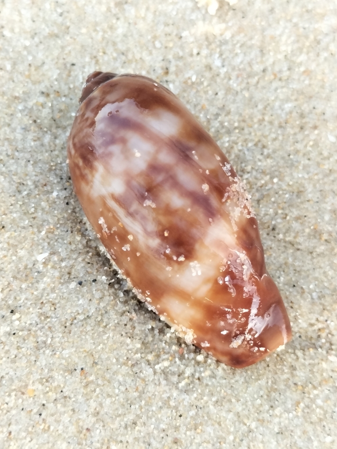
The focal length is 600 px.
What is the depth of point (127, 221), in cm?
7.6
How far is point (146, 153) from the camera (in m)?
0.075
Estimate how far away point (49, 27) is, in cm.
9.3
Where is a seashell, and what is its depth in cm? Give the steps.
Location: (175, 218)
Opposite edges: (90, 76), (259, 359)
Size in the image = sqrt((259 - 90)^2 + (359 - 76)^2) = 330 px
Physical size: about 4.2 cm
Depth = focal length * physical size / size in the image = 600 * 4.2 / 330 = 7.6 cm
